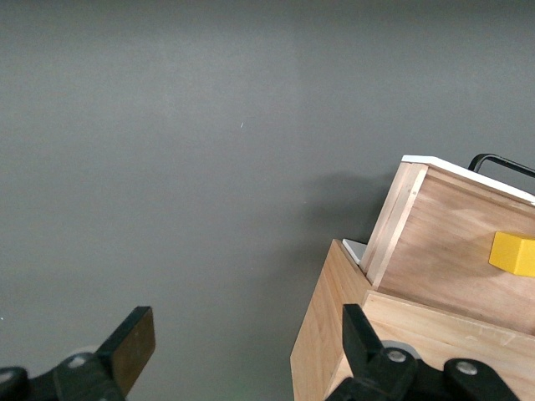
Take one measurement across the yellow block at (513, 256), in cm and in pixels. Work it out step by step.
Actual span ≈ 5.1 cm
Endpoints: (511, 272), (517, 234)
Span in the image = √((517 - 511)² + (272 - 234)²) = 38 px
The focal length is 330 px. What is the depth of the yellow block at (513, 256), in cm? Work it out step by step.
Depth = focal length × actual span / span in the image = 330 × 5.1 / 38 = 44.3 cm
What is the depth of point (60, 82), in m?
0.519
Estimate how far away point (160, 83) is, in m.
0.521
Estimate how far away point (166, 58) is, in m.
0.513
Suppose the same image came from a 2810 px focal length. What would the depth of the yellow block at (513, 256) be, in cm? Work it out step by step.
Depth = focal length × actual span / span in the image = 2810 × 5.1 / 38 = 377.1 cm
